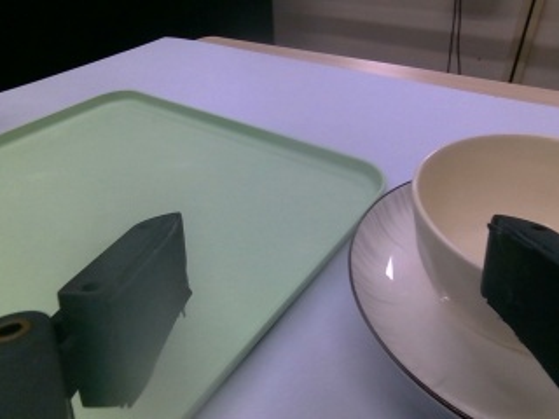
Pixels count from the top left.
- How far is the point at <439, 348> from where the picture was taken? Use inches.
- 7.3 inches.
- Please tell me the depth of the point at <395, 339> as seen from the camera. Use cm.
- 18.6 centimetres.
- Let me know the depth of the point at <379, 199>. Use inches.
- 9.3 inches.
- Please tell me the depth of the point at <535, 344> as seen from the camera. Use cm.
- 7.9 centimetres.
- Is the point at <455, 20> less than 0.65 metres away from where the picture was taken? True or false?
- False.
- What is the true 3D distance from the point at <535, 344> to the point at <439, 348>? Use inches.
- 4.6 inches.
